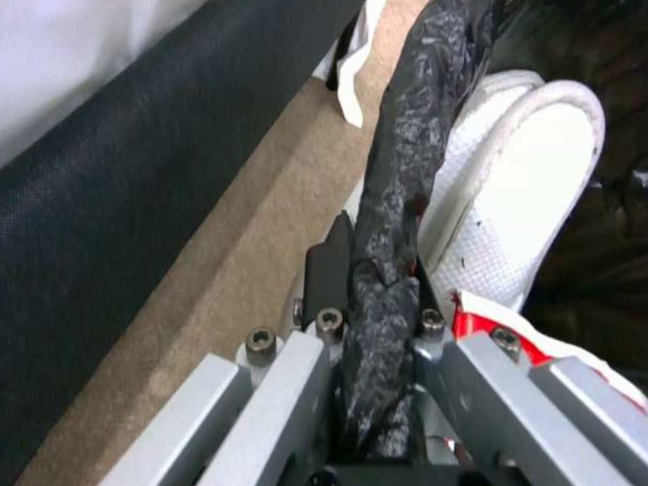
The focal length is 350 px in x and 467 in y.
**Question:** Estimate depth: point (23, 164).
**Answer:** 0.133 metres

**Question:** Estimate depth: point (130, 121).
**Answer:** 0.162 metres

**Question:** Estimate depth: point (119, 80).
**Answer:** 0.158 metres

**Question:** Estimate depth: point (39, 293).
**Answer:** 0.157 metres

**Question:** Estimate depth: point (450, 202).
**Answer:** 0.181 metres

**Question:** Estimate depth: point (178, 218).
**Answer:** 0.246 metres

